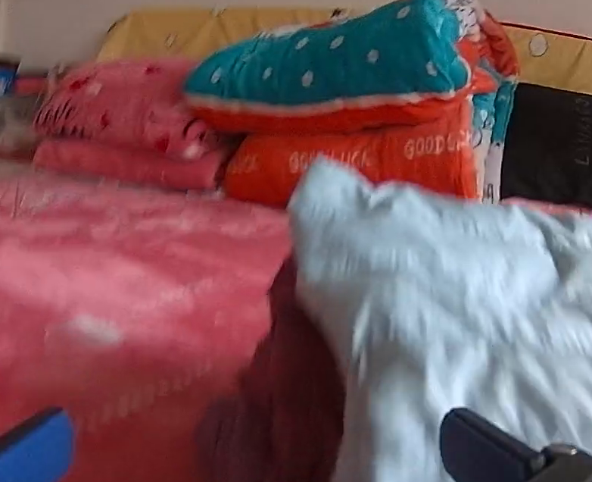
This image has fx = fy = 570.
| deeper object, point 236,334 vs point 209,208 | point 209,208 |
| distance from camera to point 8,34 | 206.7 cm |
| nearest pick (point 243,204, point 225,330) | point 225,330 |
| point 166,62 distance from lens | 135.1 cm |
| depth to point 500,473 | 10.6 cm |
